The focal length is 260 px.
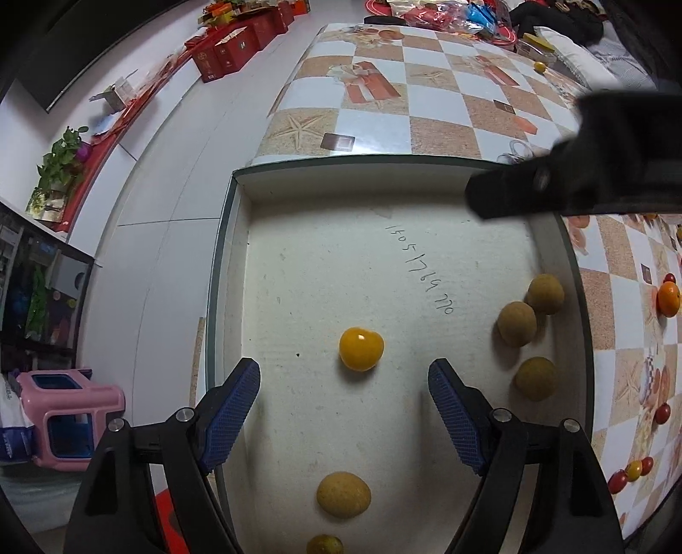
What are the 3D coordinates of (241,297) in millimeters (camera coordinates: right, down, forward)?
(-62, 4, 150)

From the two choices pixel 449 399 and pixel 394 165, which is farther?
pixel 394 165

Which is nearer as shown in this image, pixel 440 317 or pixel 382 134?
pixel 440 317

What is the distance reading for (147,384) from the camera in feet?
2.328

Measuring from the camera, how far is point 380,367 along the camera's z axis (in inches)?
5.36

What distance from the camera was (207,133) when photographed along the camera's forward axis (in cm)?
101.0

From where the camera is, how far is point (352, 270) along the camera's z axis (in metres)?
0.152

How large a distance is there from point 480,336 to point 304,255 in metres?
0.115

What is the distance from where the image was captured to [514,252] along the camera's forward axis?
15.1 cm

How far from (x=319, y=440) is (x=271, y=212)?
14.4cm

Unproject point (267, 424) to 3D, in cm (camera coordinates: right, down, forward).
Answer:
(-4.3, 7.6, 13.1)

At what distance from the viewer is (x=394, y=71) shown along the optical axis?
0.222 metres

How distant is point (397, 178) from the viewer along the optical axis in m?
0.153

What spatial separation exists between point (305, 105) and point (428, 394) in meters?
0.257

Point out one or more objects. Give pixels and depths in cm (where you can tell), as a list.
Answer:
- yellow cherry tomato [361, 348]: 12.3 cm
- pink stool [68, 418]
- shallow white box [320, 264]: 15.4 cm

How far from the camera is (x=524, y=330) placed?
117 millimetres

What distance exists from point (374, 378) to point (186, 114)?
1738 mm

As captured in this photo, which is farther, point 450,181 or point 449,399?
point 450,181
